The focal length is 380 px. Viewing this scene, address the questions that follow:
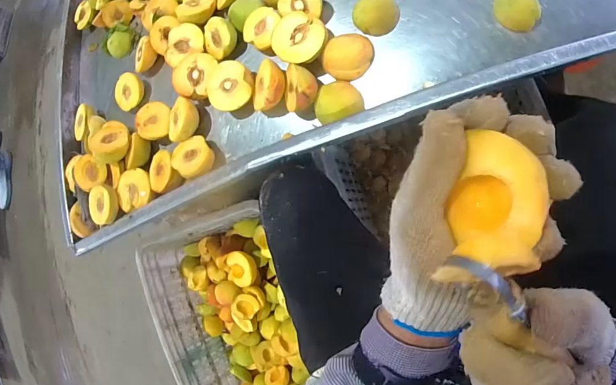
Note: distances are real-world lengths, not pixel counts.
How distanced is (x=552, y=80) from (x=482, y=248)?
76.2 centimetres

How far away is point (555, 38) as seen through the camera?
0.370 m

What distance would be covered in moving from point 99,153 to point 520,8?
0.623 metres

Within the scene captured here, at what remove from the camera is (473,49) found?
1.349 feet

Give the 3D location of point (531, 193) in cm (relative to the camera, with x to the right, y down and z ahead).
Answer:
(10.5, 0.1, 16.0)

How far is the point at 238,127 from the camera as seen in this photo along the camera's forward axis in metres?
0.519

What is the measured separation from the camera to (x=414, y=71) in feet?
1.452

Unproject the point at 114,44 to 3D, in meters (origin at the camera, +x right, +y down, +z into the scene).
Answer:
(-0.381, -0.258, 0.614)

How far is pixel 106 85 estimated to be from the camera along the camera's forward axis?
2.104 feet

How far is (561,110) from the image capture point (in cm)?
45.0

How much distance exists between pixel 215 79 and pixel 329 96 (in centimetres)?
16.6

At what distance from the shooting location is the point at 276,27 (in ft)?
1.521

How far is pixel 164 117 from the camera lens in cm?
54.8

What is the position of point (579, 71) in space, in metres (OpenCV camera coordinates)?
(0.594, -0.273, 0.667)

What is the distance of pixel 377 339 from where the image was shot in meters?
0.244
